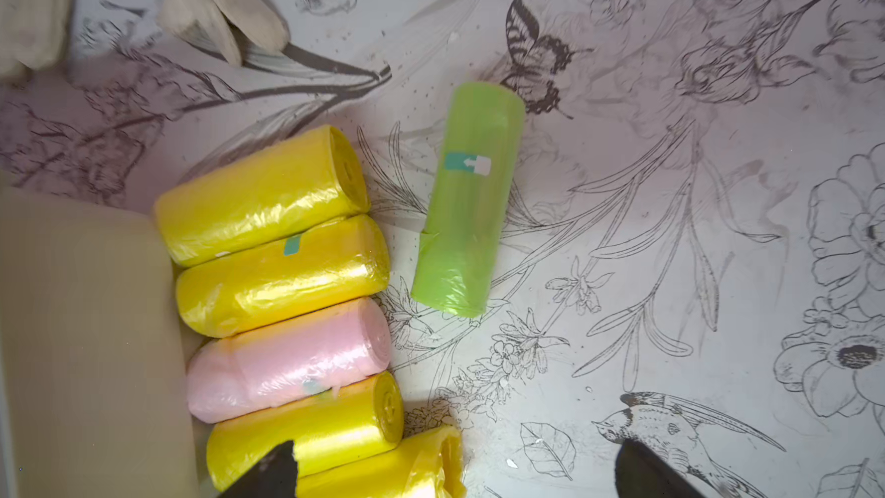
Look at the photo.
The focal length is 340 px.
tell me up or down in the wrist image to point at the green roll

up

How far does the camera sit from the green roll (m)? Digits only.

0.202

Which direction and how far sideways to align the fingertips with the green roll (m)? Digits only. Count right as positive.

0.005

